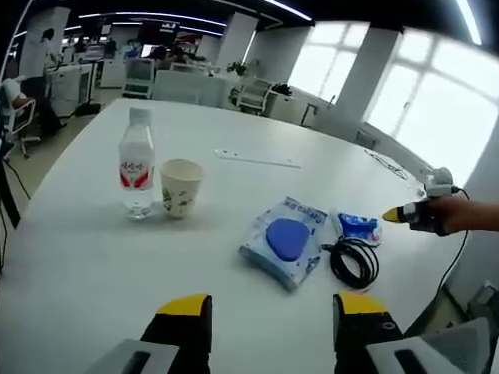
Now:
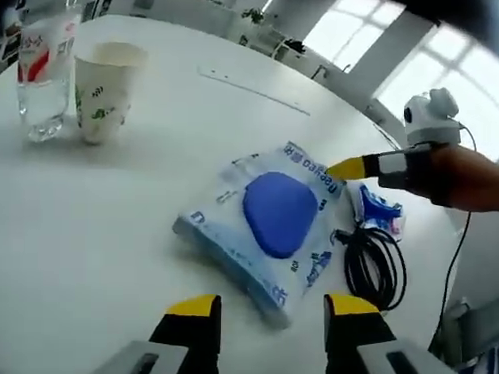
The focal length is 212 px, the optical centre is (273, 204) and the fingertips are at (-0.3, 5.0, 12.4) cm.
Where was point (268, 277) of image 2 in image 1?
[284, 268]
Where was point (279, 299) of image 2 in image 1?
[291, 277]
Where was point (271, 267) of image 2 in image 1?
[286, 265]
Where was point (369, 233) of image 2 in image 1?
[348, 242]
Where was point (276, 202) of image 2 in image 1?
[284, 235]
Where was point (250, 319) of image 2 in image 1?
[277, 291]
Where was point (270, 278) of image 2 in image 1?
[285, 269]
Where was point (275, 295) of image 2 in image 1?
[289, 276]
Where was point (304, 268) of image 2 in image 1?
[303, 264]
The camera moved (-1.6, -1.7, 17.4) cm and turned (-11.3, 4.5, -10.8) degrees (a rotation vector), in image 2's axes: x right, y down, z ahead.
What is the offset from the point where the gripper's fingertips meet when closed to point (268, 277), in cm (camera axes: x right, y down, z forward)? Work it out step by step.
Match in image 1: (284, 268)
Lens distortion: small
Corrected for the turn = (284, 268) rotated by (11.3, -4.5, 10.8) degrees = (259, 224)
Parallax in y = 224 - 277 = -53 px
Pixels from centre = 224 - 204 = 20 px
Depth = (focal length * move down - pixels from centre * move ahead) / parallax = (212 * (-1.7) - 20 * 17.4) / (-53) = (-360.4 - 348) / (-53) = -708.4 / (-53) = 13.4 cm
Right of the camera ≈ -0.3 cm
Down from the camera ≈ 4.8 cm
From the fingertips = (right, down, depth) - fingertips = (-0.3, 4.8, 13.4) - (-0.3, 5.0, 12.4) = (0.0, -0.2, 1.0) cm
Between the fingers? maybe
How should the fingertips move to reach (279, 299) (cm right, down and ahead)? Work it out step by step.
Match in image 1: (291, 277)
Lens distortion: small
Corrected for the turn = (291, 277) rotated by (11.3, -4.5, 10.8) degrees = (264, 233)
Parallax in y = 233 - 299 = -66 px
Pixels from centre = 233 - 204 = 29 px
Depth = (focal length * move down - pixels from centre * move ahead) / parallax = (212 * (-1.7) - 29 * 17.4) / (-66) = (-360.4 - 504.6) / (-66) = -865 / (-66) = 13.1 cm
Right of the camera ≈ 0.4 cm
Down from the camera ≈ 6.4 cm
From the fingertips = (right, down, depth) - fingertips = (0.4, 6.4, 13.1) - (-0.3, 5.0, 12.4) = (0.7, 1.4, 0.7) cm
Between the fingers? maybe
